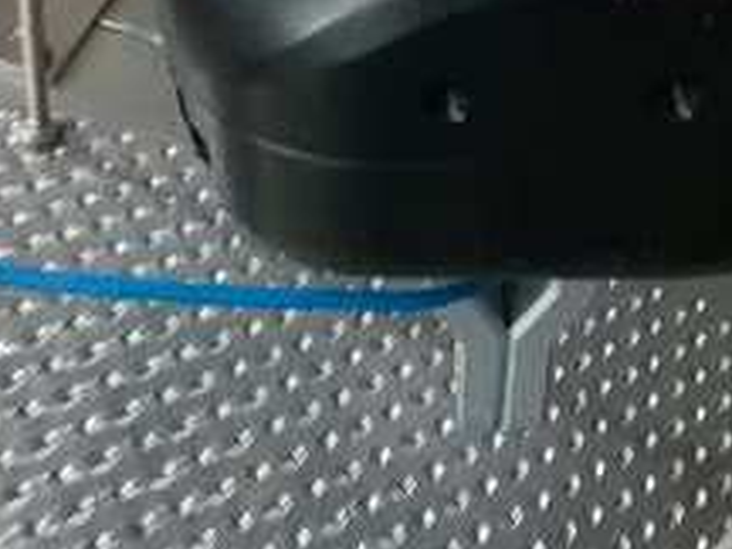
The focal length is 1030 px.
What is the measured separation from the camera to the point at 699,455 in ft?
1.29

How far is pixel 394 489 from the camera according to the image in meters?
0.36

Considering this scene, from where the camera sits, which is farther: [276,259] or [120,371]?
[276,259]

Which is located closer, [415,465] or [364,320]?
[415,465]

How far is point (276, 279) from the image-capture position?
41.2 centimetres

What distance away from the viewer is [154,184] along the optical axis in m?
0.44

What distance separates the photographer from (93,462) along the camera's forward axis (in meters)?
0.34

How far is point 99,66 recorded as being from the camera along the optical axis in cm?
47.9

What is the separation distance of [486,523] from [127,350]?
143mm

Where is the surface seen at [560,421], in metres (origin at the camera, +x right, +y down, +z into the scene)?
(0.075, 0.057, 0.390)

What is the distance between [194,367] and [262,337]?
29 mm

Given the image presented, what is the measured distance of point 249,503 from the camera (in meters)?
0.34

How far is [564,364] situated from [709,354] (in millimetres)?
68

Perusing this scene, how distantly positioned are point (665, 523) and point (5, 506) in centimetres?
22.7

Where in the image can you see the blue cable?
(28, 272)

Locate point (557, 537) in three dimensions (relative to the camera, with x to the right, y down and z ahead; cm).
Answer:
(6.7, 9.3, 35.6)

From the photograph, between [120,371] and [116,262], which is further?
[116,262]

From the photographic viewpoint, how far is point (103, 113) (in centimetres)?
45.9
